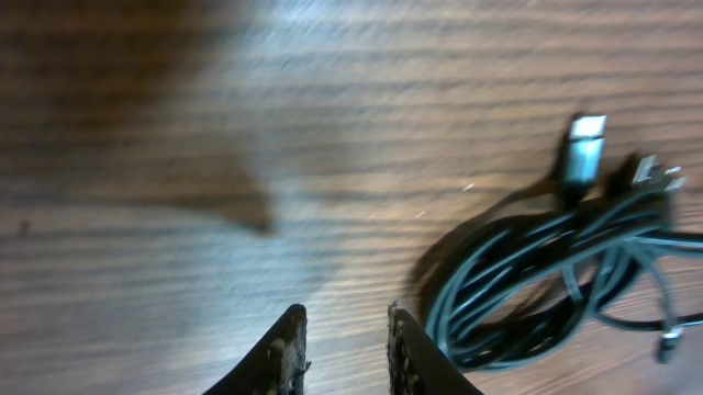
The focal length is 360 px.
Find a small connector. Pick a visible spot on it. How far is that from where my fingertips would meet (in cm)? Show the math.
Where the fingertips would meet: at (349, 324), depth ≈ 9.5 cm
Small connector: at (584, 142), depth ≈ 12.6 cm
Forward = object depth - fingertip depth = 12.6 - 9.5 = 3.1 cm
Right of the fingertips ≈ 8.3 cm
Down from the fingertips ≈ -5.4 cm
Straight-line distance = √(forward² + right² + down²) = √(3.1² + 8.3² + (-5.4)²) = 10.4 cm
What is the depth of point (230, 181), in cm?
9.3
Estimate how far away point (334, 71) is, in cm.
8.8
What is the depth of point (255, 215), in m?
0.101
